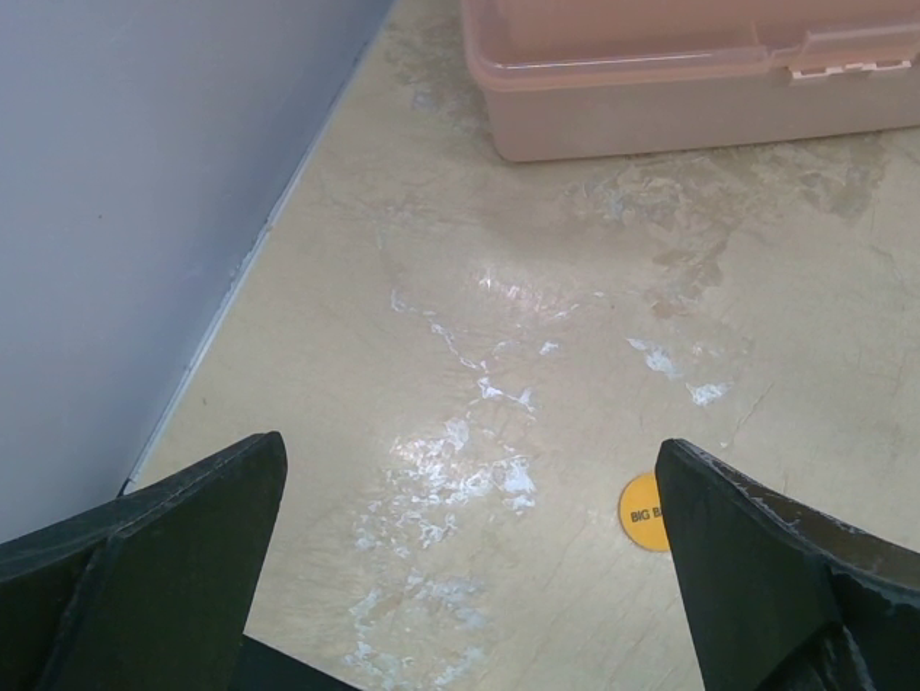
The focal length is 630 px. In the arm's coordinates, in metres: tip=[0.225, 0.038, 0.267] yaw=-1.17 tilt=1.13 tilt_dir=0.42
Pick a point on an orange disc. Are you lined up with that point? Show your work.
Orange disc: at (643, 508)
Where the gripper would land if it went straight down: (503, 501)
Gap right in the picture ≈ 0.087 m
Gap up in the picture ≈ -0.004 m
Picture right, in the arm's axes = (cos(yaw), sin(yaw)) = (cos(-1.17), sin(-1.17)) = (0.390, -0.921)
Picture up, in the arm's axes = (-sin(yaw), cos(yaw)) = (0.921, 0.390)
Move = gap right × picture right + gap up × picture up = 0.087 × (0.390, -0.921) + (-0.004) × (0.921, 0.390) = (0.030, -0.082) m
Target = tip + move = (0.225, 0.038) + (0.030, -0.082) = (0.255, -0.044) m
Length of the move = √(0.030² + (-0.082)²) = 0.087 m
Lined up (within 0.02 m)? 0.087 ≥ 0.02, so no
